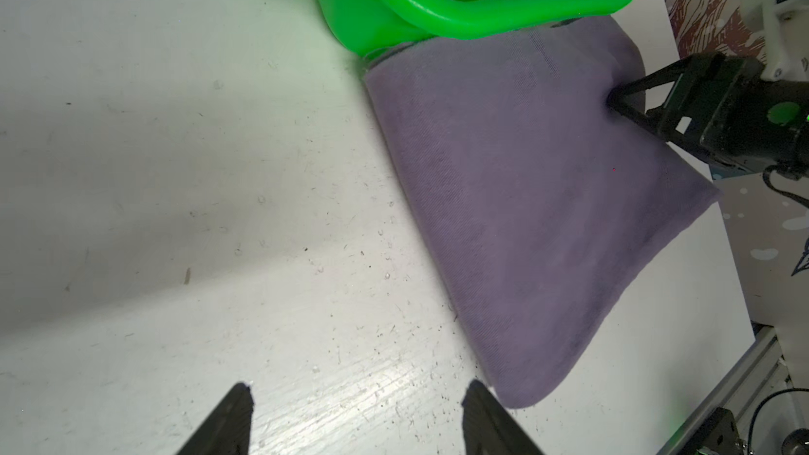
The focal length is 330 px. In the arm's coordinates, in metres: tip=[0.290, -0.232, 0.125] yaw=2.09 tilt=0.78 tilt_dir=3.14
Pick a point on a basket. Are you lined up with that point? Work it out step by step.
Basket: pixel (522, 19)
Going straight down, the gripper lands at: (274, 334)
Error right in the image ≈ 0.104 m
Error up in the image ≈ 0.158 m
Image right, in the arm's axes = (cos(yaw), sin(yaw)) = (cos(2.09), sin(2.09)) = (-0.496, 0.868)
Image up, in the arm's axes = (-sin(yaw), cos(yaw)) = (-0.868, -0.496)
Move = error right * image right + error up * image up = 0.104 * (-0.496, 0.868) + 0.158 * (-0.868, -0.496) = (-0.189, 0.012) m
Target = tip + move = (0.290, -0.232) + (-0.189, 0.012) = (0.101, -0.220) m
Length of the move = sqrt((-0.189)^2 + 0.012^2) = 0.189 m
Lined up (within 0.02 m)? 0.189 >= 0.02, so no
